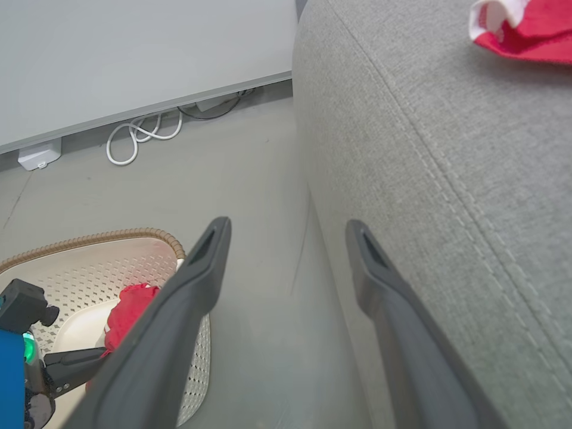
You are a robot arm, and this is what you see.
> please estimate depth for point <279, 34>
The camera is separated from point <279, 34> by 59.8 centimeters.
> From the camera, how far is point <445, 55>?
From the lens, point <445, 55> is about 15.4 centimeters away.
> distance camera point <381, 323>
The distance from the camera to point <381, 323> is 7.4 centimeters.
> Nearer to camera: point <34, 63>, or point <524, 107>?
Checking point <34, 63> against point <524, 107>, the one with less depth is point <524, 107>.
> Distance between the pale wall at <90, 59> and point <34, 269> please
From the pale wall at <90, 59> to point <34, 269> it is 42.7 centimeters.
